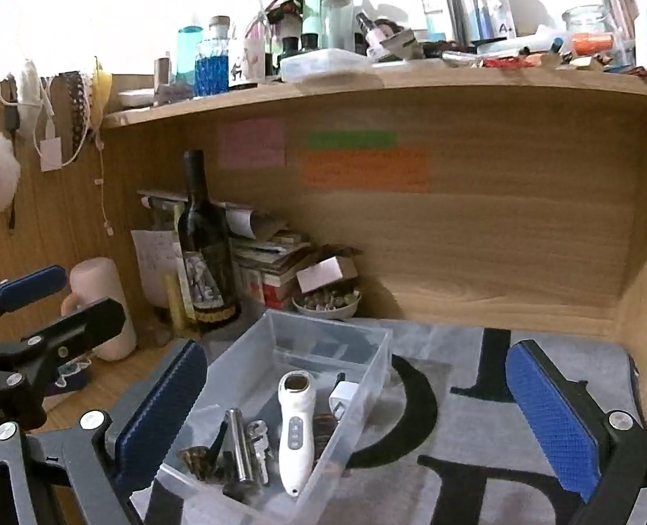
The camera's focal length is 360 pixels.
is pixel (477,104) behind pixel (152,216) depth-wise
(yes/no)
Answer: no
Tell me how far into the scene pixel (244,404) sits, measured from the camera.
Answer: about 39.9 centimeters
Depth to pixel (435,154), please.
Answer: about 48.1 centimeters
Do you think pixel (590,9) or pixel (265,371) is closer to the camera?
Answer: pixel (590,9)
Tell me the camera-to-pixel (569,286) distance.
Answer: about 45.0 centimeters
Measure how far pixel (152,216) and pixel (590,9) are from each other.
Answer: about 73.6 centimeters
